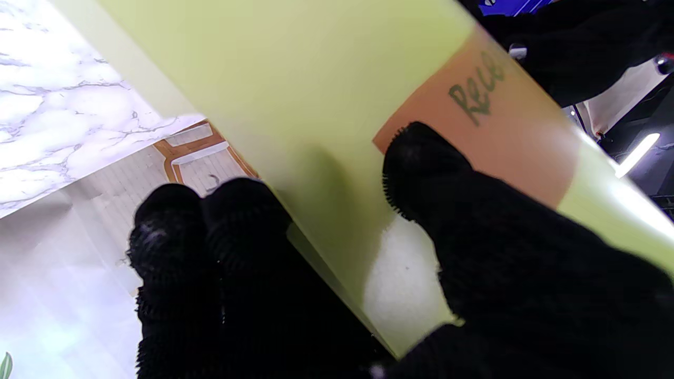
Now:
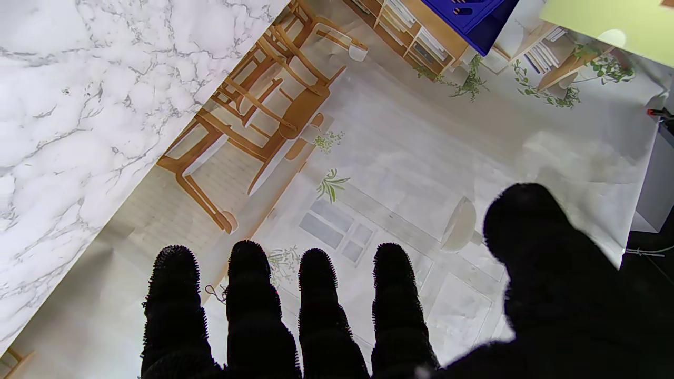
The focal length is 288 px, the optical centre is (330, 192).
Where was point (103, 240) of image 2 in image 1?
[67, 194]
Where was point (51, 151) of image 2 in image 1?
[86, 93]
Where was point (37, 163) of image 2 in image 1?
[68, 98]
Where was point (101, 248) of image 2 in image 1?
[62, 200]
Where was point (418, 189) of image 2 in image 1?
hidden
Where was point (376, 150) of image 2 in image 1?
hidden
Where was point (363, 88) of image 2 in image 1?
hidden
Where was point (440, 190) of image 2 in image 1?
hidden
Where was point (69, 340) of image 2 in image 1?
out of view
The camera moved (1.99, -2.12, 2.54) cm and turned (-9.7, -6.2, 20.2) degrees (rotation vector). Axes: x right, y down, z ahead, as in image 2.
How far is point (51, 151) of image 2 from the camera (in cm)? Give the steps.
Same point in image 1: (86, 93)
Lens distortion: small
With the camera's turn undone = (86, 93) rotated by (9.7, 6.2, -20.2) degrees = (100, 132)
Shift in x = 100 − 51 = 49 px
Pixels from centre = 100 − 330 = -230 px
Depth = (focal length × move right − pixels from centre × move ahead) / shift = (288 × 1.99 − (-230) × 2.54) / 49 = (573.12 − (-584.2)) / 49 = 1157.32 / 49 = 23.6 cm
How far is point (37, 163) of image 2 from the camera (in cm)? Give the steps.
Same point in image 1: (68, 98)
Lens distortion: small
With the camera's turn undone = (68, 98) rotated by (9.7, 6.2, -20.2) degrees = (88, 142)
Shift in x = 88 − 37 = 51 px
Pixels from centre = 88 − 330 = -242 px
Depth = (focal length × move right − pixels from centre × move ahead) / shift = (288 × 1.99 − (-242) × 2.54) / 51 = (573.12 − (-614.68)) / 51 = 1187.8 / 51 = 23.3 cm
